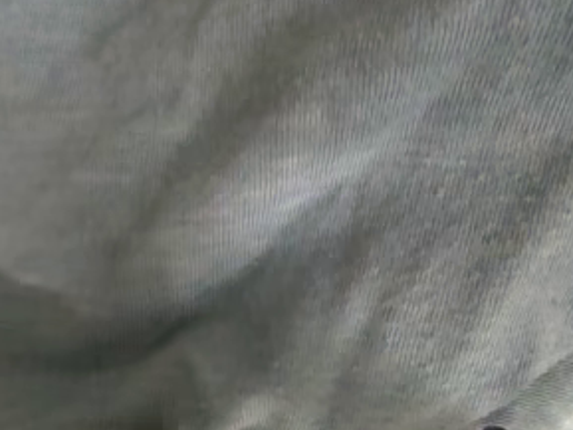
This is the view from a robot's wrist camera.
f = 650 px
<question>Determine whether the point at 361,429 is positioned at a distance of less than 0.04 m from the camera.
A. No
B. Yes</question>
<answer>A.</answer>
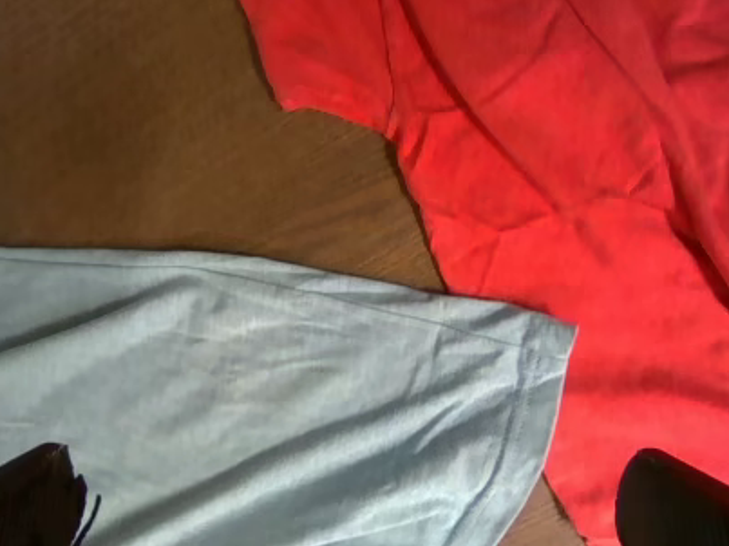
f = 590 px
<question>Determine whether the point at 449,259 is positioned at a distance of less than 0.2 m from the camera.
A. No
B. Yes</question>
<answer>A.</answer>
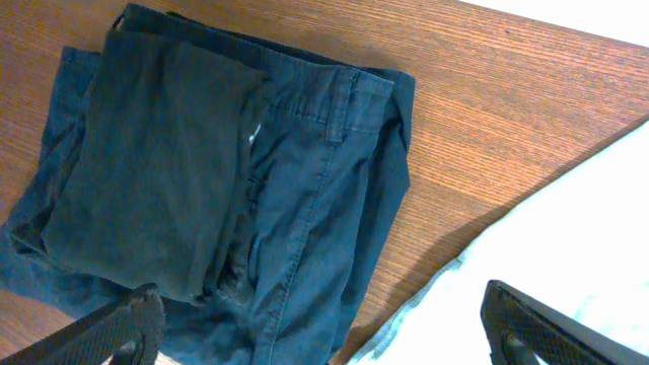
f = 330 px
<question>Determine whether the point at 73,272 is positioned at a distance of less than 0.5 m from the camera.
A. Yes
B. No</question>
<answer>A.</answer>
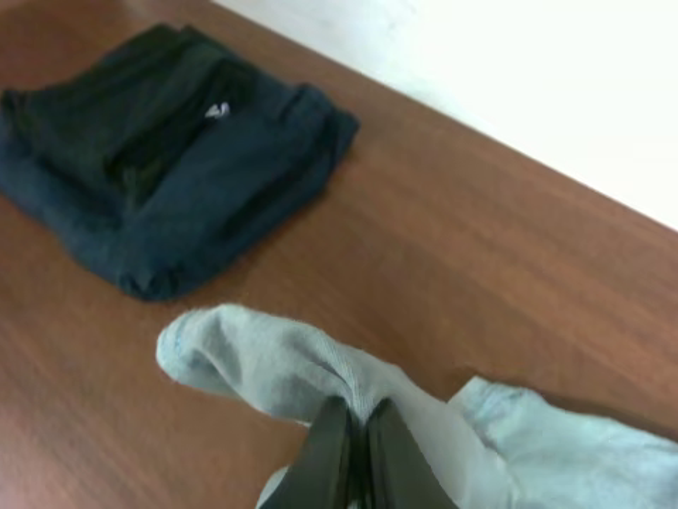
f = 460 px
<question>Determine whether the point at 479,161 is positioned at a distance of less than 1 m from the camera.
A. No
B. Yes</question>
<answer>B.</answer>
